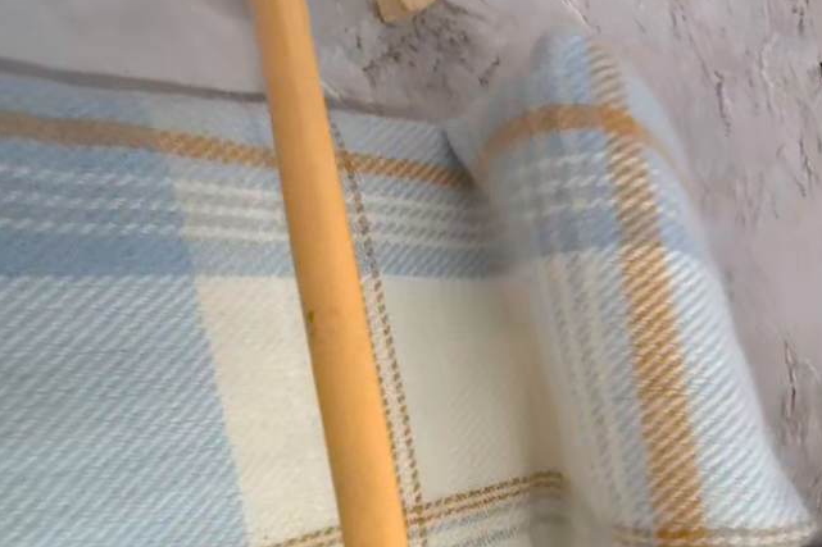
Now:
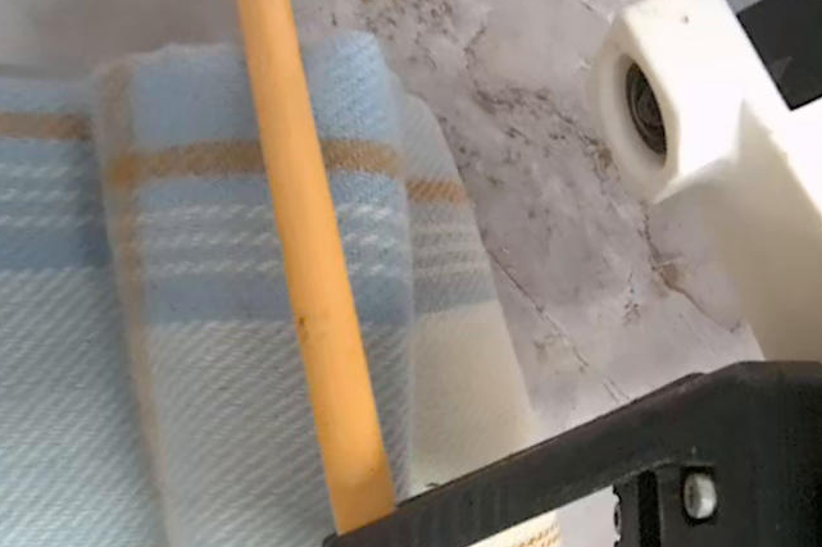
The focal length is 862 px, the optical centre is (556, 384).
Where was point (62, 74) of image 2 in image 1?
[100, 79]
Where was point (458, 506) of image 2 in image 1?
moved
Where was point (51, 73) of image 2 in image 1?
[90, 78]
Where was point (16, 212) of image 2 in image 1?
[56, 216]
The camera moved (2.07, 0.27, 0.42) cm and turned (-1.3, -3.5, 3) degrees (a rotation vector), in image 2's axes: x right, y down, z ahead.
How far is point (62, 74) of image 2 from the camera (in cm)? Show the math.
Same point in image 1: (100, 79)
Lens distortion: small, but non-square pixels can throw off triangulation
Estimated depth ≈ 22.4 cm
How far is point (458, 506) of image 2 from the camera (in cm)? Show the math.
Same point in image 1: it moved, so can't triangulate
Estimated depth ≈ 14.6 cm
